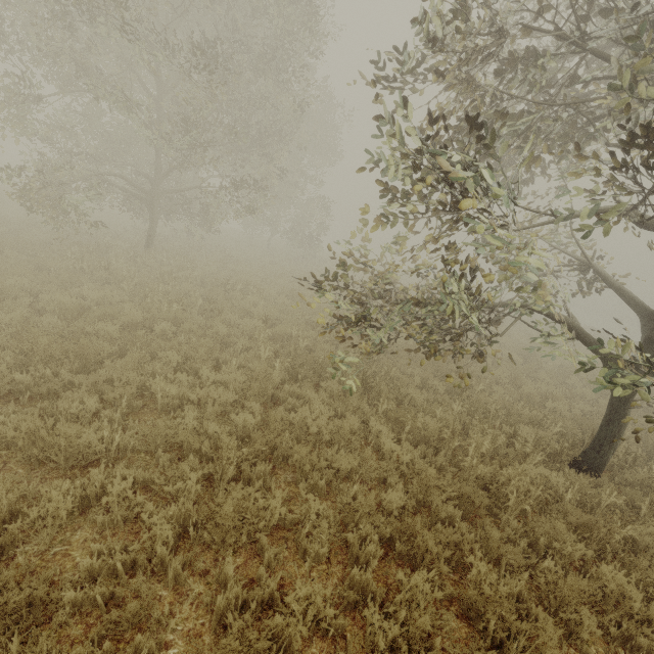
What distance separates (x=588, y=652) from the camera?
3650mm

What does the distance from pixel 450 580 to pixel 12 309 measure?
9.63 metres

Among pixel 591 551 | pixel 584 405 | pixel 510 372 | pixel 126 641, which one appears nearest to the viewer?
pixel 126 641

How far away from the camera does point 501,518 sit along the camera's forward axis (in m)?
5.22

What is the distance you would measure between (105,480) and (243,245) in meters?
23.6

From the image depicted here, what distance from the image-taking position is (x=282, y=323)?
10969 millimetres

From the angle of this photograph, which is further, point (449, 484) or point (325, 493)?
point (449, 484)

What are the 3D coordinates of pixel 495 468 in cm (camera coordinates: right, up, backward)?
(295, -249, -574)

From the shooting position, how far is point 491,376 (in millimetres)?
10977

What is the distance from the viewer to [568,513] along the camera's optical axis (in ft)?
16.3

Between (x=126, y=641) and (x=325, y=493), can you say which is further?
(x=325, y=493)

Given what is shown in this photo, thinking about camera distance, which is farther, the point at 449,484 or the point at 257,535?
the point at 449,484

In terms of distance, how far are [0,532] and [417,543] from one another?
447 centimetres

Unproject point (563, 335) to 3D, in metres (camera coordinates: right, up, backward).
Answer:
(4.48, -0.16, -6.19)

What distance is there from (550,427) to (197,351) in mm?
8556

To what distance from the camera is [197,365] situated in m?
7.02

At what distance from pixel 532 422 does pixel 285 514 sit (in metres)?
7.02

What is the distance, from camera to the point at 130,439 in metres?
4.72

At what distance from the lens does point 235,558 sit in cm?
375

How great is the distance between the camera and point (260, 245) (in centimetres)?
2650

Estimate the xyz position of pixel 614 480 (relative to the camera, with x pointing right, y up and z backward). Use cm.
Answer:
(640, -342, -728)

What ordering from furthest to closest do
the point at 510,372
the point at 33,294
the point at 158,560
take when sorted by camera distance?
1. the point at 510,372
2. the point at 33,294
3. the point at 158,560
